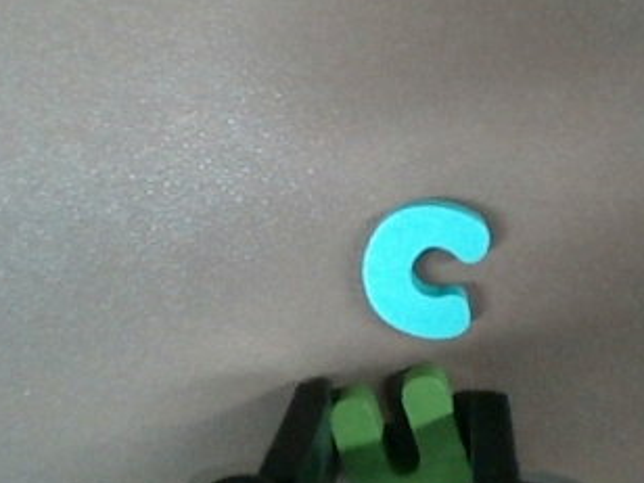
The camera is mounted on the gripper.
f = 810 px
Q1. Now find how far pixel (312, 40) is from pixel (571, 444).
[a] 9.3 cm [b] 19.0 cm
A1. a

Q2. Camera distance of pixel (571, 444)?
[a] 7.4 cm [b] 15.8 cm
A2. b

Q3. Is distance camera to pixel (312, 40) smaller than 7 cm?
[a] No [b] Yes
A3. a

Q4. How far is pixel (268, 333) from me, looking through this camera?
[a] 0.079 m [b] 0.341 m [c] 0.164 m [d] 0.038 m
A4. c

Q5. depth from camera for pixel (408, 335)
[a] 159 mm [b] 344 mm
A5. a

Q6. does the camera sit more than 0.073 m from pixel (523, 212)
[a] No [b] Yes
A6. b

